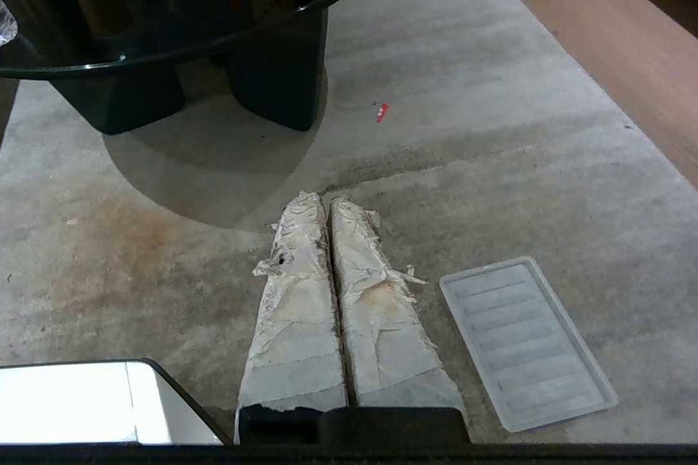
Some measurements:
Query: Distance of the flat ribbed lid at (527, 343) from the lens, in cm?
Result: 69.4
